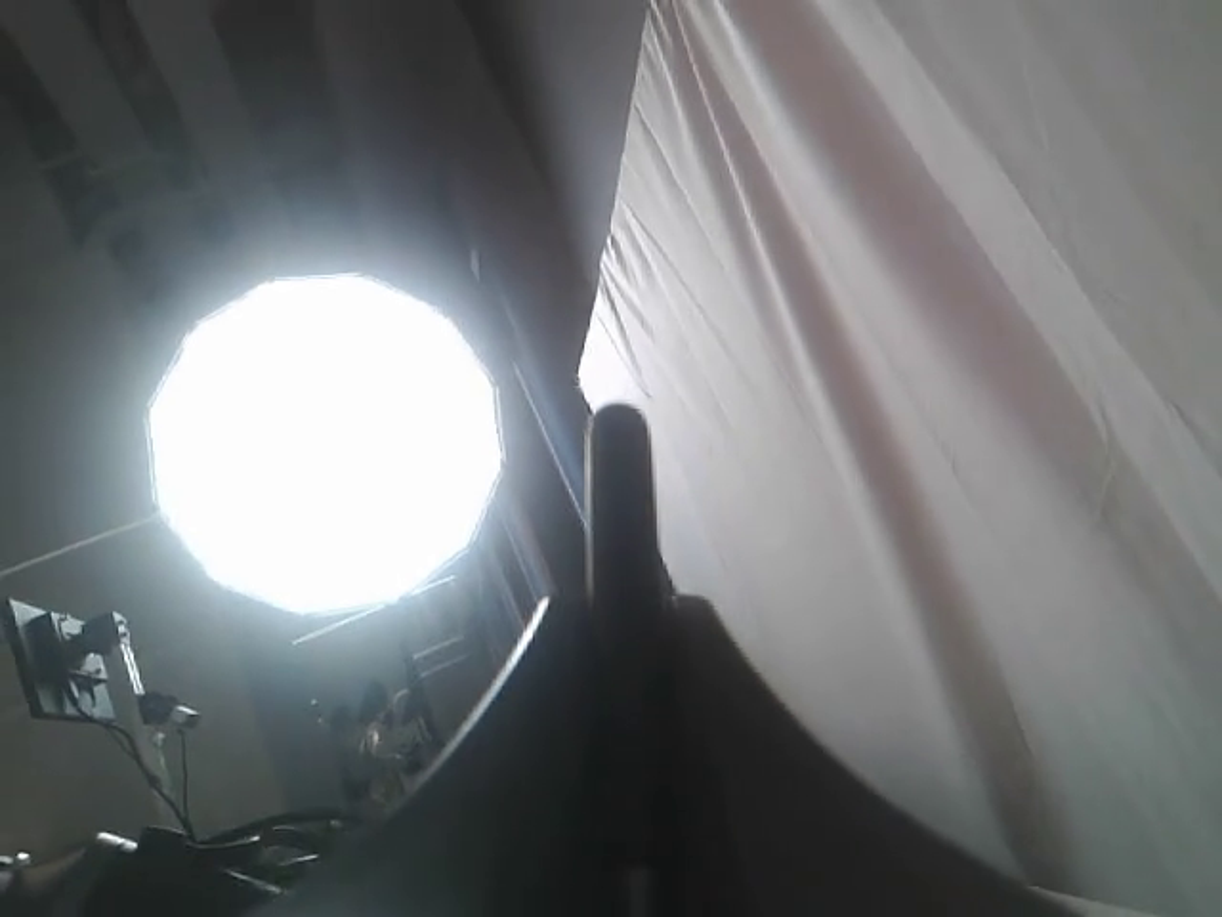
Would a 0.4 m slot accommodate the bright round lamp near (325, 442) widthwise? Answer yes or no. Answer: No
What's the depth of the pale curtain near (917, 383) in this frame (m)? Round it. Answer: 0.83
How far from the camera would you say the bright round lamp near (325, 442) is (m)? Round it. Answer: 2.53
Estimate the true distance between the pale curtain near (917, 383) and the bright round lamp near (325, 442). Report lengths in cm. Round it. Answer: 199
